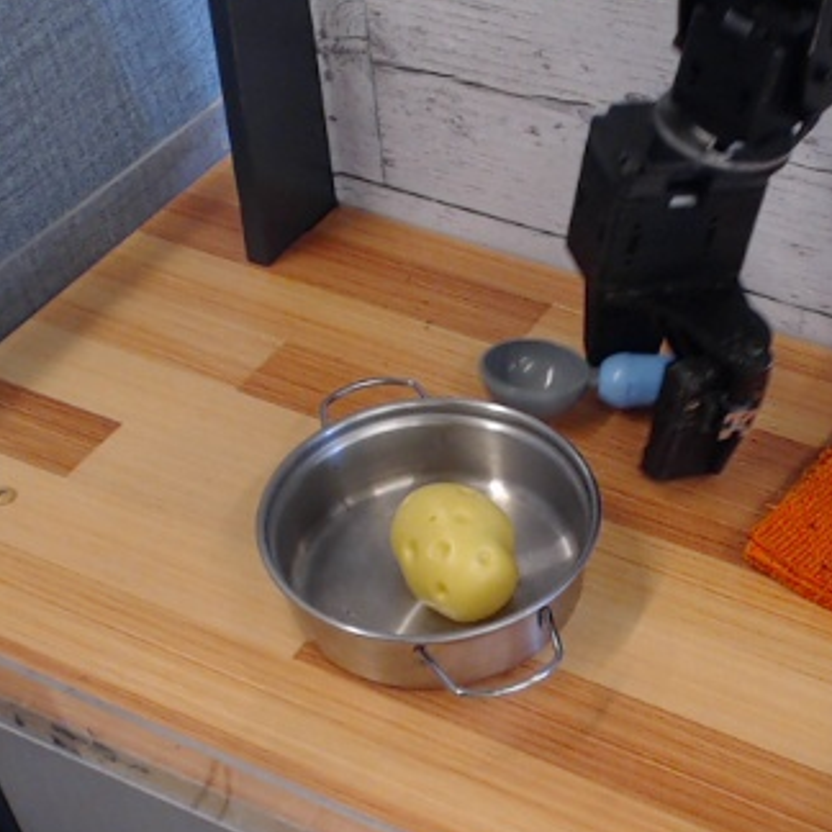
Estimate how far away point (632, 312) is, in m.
0.516
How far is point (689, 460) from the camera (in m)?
0.490
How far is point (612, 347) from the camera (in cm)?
52.5
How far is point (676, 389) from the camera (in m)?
0.457
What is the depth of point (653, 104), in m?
0.437
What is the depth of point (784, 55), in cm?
40.3
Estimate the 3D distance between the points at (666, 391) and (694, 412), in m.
0.011
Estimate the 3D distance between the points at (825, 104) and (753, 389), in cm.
8.4
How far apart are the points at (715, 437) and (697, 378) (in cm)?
4.0
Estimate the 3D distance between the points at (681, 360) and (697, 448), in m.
0.040
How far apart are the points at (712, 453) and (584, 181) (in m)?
0.097
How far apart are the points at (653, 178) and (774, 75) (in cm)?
4.1
